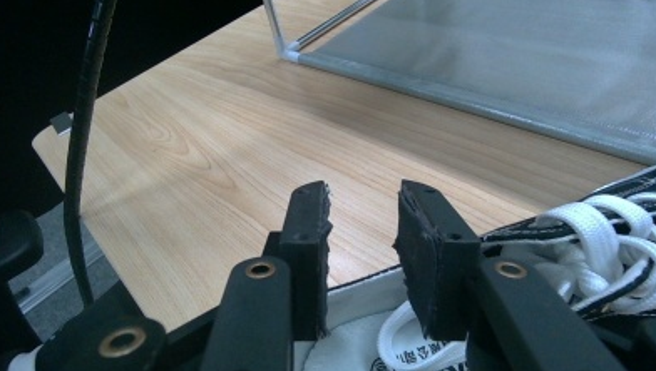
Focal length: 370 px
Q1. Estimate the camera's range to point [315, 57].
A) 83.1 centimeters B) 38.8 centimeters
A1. B) 38.8 centimeters

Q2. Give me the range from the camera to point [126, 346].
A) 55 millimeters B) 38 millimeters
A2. A) 55 millimeters

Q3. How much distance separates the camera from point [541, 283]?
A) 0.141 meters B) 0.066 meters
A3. B) 0.066 meters

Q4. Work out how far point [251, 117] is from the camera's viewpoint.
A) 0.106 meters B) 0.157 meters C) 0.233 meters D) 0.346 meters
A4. D) 0.346 meters

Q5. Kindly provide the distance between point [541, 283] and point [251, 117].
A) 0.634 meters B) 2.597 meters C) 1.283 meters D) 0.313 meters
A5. D) 0.313 meters

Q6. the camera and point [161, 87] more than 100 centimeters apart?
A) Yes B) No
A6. B) No

